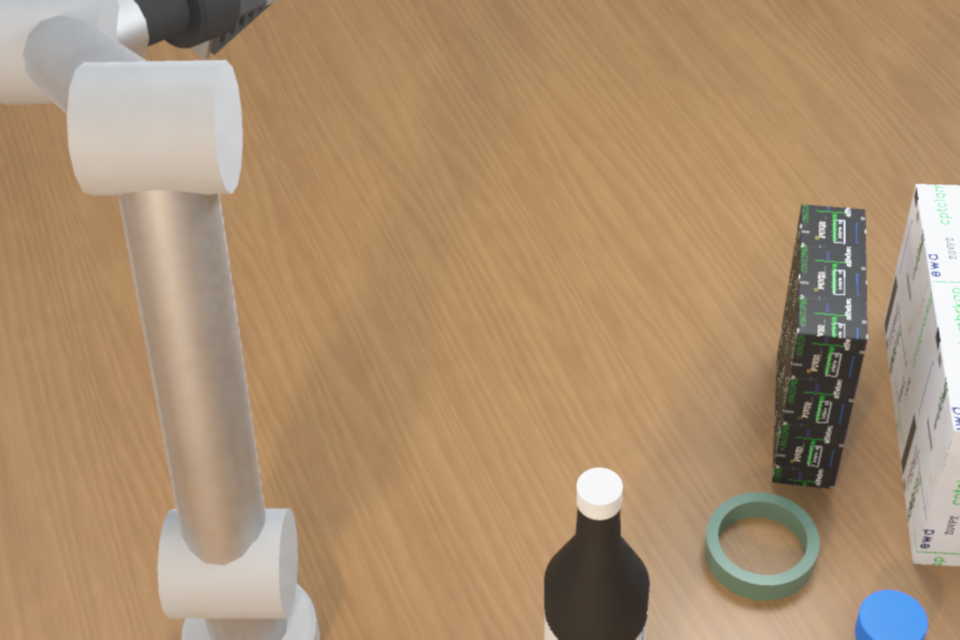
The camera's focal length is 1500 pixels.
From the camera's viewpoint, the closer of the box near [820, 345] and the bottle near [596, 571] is the bottle.
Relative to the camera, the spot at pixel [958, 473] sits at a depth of 119.3cm.
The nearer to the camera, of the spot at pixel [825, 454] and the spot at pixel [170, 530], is the spot at pixel [170, 530].
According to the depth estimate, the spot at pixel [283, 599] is 114.2cm from the camera.
